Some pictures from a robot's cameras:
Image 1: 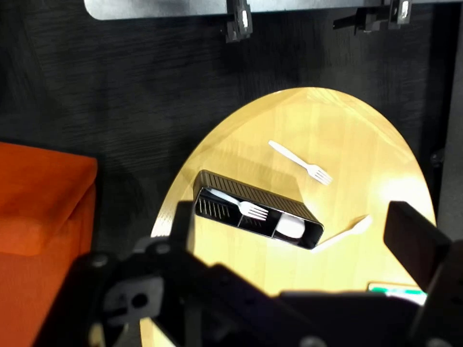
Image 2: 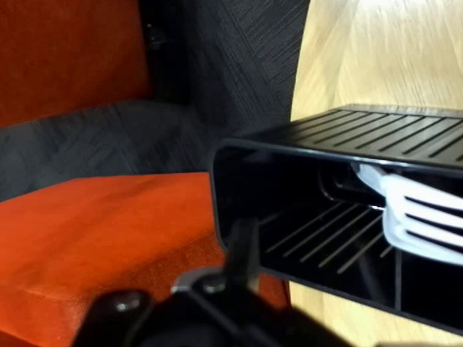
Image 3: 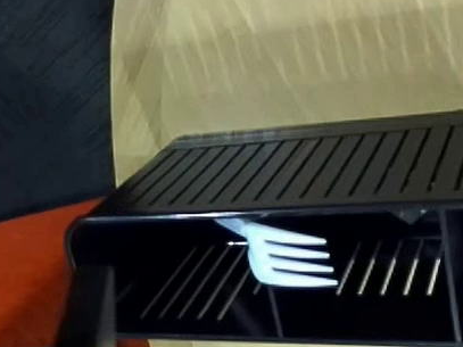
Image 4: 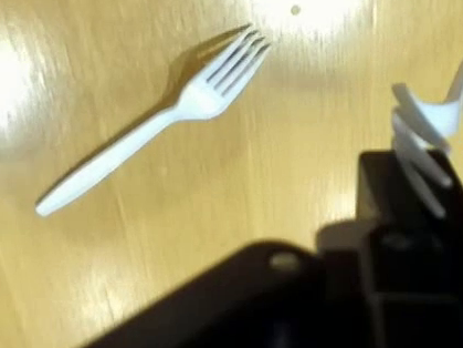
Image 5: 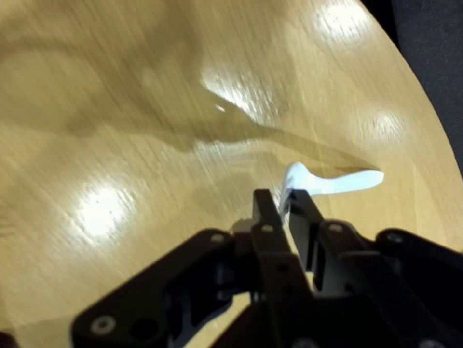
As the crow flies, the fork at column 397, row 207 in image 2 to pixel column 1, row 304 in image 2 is 58.5 centimetres.
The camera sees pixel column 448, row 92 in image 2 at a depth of 24.2 centimetres.
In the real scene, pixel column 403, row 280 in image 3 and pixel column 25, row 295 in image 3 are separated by 48.6 centimetres, point to point.
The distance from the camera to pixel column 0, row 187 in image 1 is 77.6 centimetres.
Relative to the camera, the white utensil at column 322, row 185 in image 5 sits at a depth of 24.2 centimetres.
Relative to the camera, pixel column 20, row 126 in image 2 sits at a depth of 189.5 centimetres.
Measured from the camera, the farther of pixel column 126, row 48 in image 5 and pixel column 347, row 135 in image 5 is pixel column 347, row 135 in image 5.
